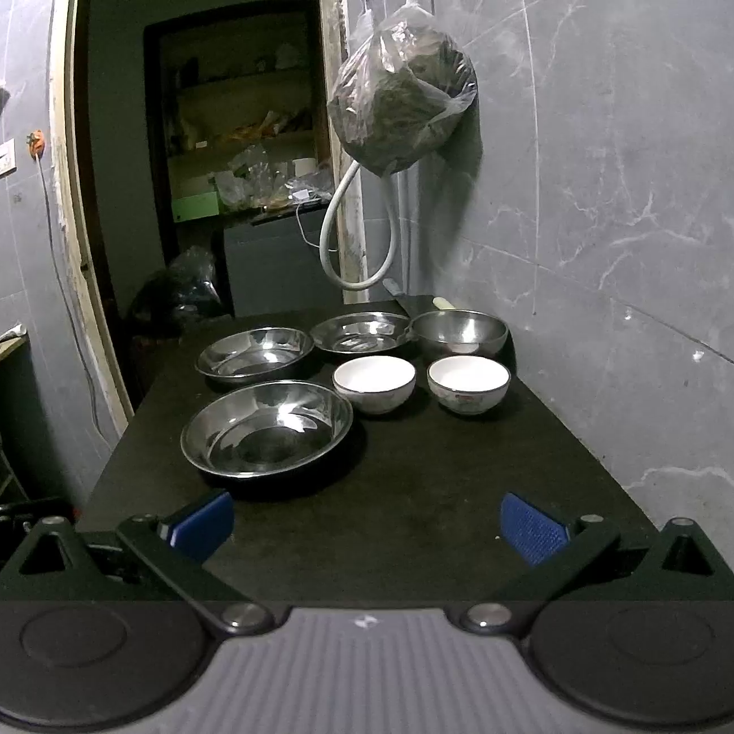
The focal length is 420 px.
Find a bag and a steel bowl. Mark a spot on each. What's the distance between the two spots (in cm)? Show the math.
Bag: pixel (404, 90), depth ≈ 43.6 cm
Steel bowl: pixel (266, 429), depth ≈ 41.2 cm
Gap across the image ≈ 45.2 cm
Depth gap = 43.6 − 41.2 = 2.4 cm
Straight-line distance = √(gap across the image² + depth gap²) = √(45.2² + 2.4²) = 45.3 cm
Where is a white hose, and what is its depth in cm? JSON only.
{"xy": [394, 222], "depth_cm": 87.9}
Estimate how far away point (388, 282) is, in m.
0.851
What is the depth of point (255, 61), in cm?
161.8
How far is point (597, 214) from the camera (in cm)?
29.5
